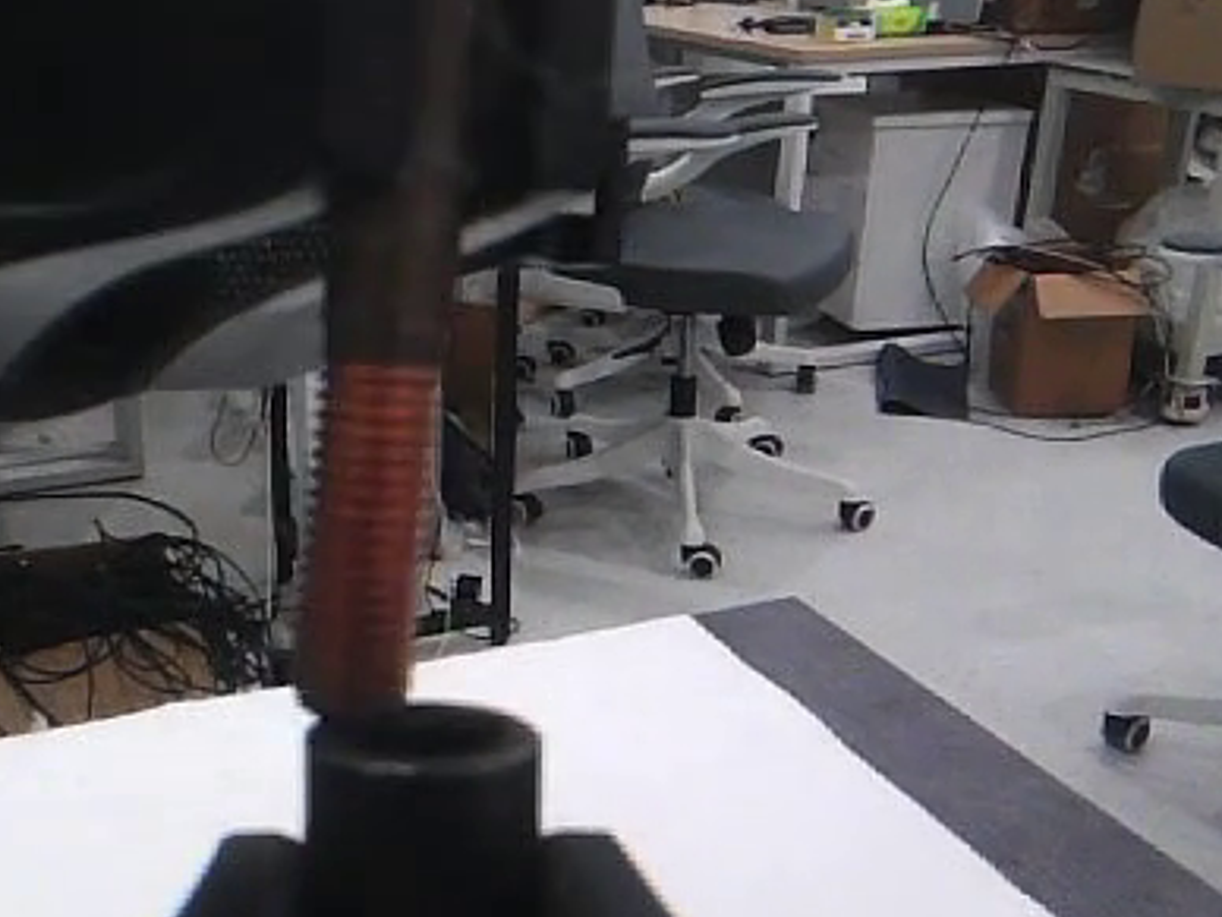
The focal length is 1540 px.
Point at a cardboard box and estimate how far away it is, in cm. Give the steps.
Pixel: (1056, 326)
Opposite edges: (974, 321), (1131, 357)
Apparent size = sqrt((1131 - 974)^2 + (357 - 321)^2) = 161 px
True size: about 33.7 cm
Distance = focal length * true size / apparent size = 1540 * 33.7 / 161 = 322.3 cm
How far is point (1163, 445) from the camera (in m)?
3.227
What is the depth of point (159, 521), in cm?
289.4
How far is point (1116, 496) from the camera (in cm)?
296.7
